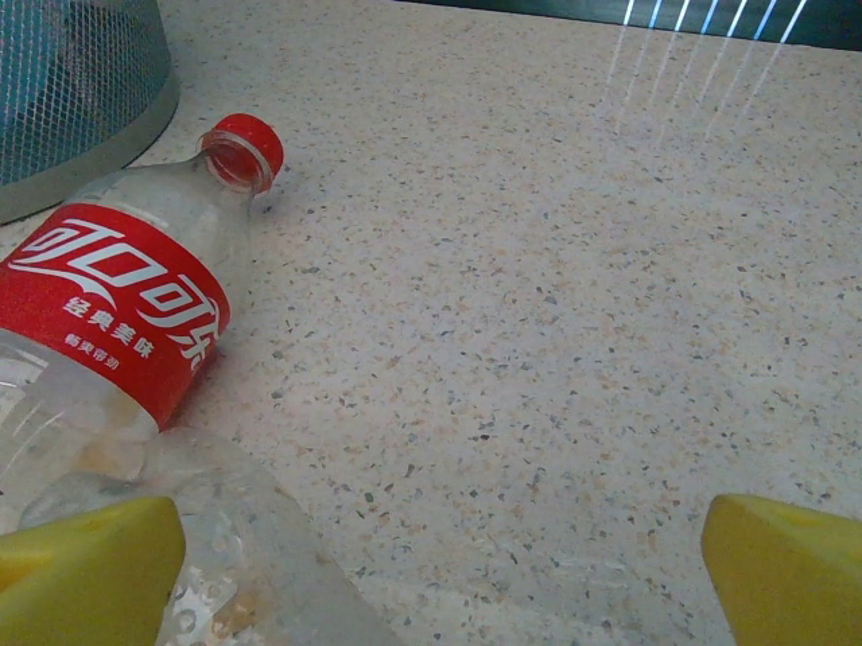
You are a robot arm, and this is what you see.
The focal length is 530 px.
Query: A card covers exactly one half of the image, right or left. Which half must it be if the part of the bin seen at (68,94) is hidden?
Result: left
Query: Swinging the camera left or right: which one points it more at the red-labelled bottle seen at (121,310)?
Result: left
